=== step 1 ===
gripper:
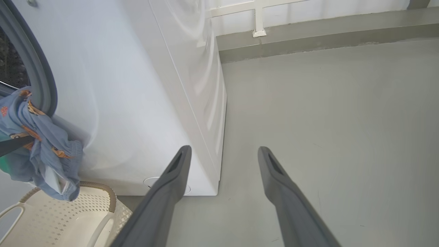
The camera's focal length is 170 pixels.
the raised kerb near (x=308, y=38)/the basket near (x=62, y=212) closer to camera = the basket
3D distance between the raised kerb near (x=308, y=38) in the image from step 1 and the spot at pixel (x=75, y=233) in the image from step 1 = 43 inches
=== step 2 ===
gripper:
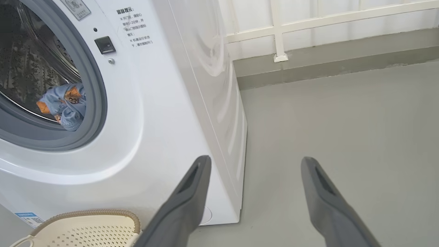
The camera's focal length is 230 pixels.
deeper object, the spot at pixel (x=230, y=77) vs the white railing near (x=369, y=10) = the white railing near (x=369, y=10)
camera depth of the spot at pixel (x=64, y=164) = 19 inches
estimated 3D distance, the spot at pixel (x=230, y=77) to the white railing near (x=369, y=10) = 30 inches
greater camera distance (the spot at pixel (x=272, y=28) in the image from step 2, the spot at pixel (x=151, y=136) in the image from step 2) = the spot at pixel (x=272, y=28) in the image from step 2
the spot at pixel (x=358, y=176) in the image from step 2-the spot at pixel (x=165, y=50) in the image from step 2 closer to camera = the spot at pixel (x=165, y=50) in the image from step 2
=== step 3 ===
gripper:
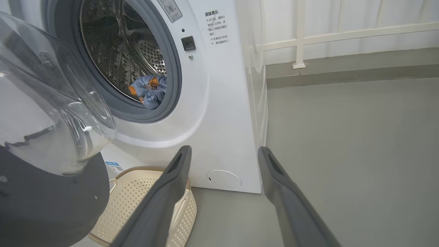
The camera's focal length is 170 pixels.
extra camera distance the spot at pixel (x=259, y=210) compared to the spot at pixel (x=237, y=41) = 8 inches
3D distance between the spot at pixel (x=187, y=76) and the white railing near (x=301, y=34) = 33 inches
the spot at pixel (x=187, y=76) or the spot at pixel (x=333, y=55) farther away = the spot at pixel (x=333, y=55)
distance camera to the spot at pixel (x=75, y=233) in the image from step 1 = 15 inches
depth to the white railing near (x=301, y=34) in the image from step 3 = 35 inches
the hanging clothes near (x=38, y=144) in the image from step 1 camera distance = 10 inches
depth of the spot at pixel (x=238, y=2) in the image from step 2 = 40 inches
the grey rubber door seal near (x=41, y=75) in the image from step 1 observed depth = 8 inches
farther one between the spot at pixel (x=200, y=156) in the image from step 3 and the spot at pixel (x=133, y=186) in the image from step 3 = the spot at pixel (x=133, y=186) in the image from step 3
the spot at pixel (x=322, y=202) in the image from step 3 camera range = 16 inches
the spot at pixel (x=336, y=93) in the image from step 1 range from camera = 22 inches
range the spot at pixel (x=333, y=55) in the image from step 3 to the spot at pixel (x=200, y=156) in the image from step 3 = 42 inches
